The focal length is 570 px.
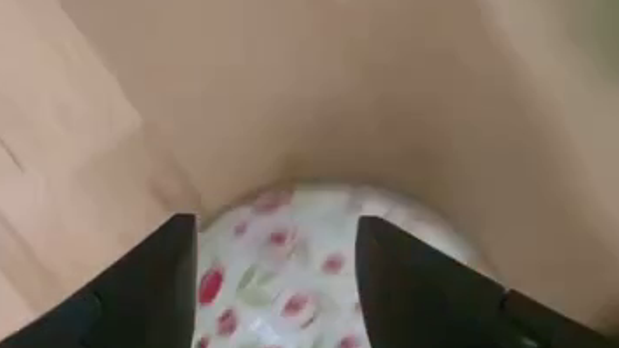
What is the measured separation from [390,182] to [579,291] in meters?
0.093

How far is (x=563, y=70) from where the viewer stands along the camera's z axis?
22.9 centimetres

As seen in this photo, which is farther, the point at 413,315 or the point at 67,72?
the point at 67,72

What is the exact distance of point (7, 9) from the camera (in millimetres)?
238

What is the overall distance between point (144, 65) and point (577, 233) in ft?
0.643

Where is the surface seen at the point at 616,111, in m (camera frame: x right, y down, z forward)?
(0.116, -0.024, 0.233)

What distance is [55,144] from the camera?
260 millimetres

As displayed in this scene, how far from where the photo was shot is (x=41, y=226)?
27.8cm

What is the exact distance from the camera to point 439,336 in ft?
0.274

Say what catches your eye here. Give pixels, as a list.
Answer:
- speckled mini bowl (305,324)

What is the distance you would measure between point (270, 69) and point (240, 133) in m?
0.032

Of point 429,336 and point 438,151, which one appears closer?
point 429,336

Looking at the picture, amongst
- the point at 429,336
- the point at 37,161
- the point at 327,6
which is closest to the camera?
the point at 429,336

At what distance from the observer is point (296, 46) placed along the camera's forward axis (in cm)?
23.3

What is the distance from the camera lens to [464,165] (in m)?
0.245

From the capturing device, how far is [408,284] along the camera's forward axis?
9.3 cm

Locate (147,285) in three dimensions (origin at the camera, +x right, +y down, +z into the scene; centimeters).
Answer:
(-2.2, 1.5, 7.4)
